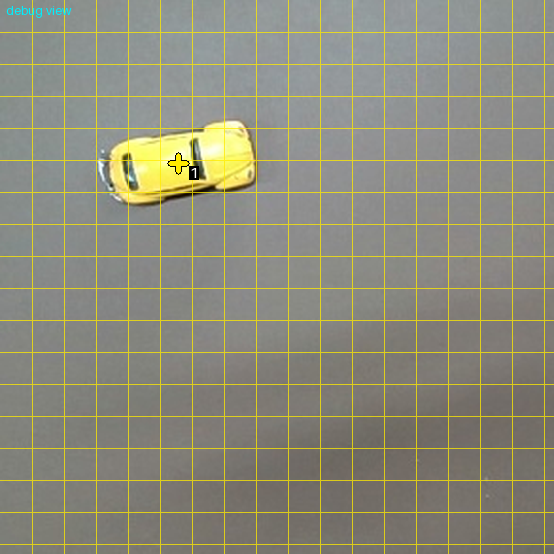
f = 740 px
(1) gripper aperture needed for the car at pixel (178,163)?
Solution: 4.2 cm.
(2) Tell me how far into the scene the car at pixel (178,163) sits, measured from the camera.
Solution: 52.5 cm.
